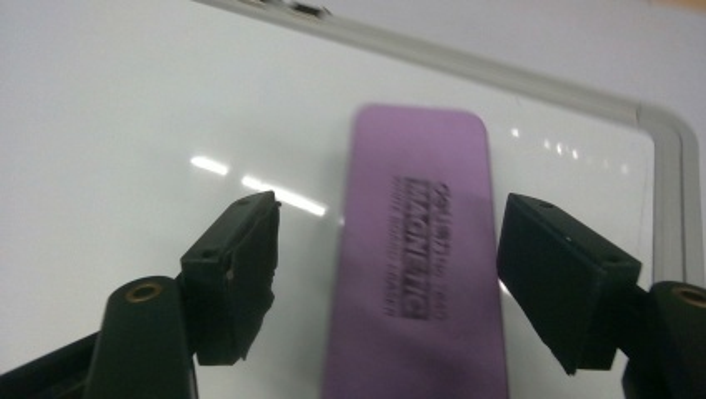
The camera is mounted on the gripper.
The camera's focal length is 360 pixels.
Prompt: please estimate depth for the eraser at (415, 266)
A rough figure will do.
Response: 5 inches

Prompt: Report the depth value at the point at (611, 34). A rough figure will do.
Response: 8 inches

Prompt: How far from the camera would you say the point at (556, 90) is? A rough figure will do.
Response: 7 inches

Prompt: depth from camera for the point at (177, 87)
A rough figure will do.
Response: 7 inches

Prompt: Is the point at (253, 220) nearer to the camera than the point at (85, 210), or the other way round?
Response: the point at (253, 220)

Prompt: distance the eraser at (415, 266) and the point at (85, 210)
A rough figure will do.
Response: 5 inches

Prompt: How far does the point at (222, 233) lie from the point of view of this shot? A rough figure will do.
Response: 3 inches

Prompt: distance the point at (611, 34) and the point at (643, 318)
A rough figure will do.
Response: 9 inches

